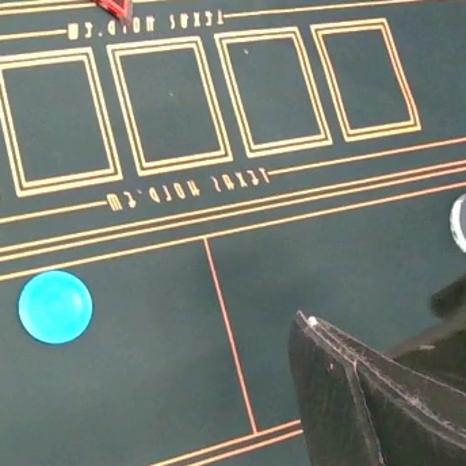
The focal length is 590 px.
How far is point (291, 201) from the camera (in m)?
0.47
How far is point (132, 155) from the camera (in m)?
0.45
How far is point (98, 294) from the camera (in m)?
0.42
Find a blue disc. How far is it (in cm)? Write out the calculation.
Pixel: (53, 295)
Opposite edges: (18, 307), (92, 307)
Apparent span = 92 − 18 = 74 px
Real span ≈ 5.2 cm
Depth = focal length × real span / apparent span = 590 × 5.2 / 74 = 41.5 cm
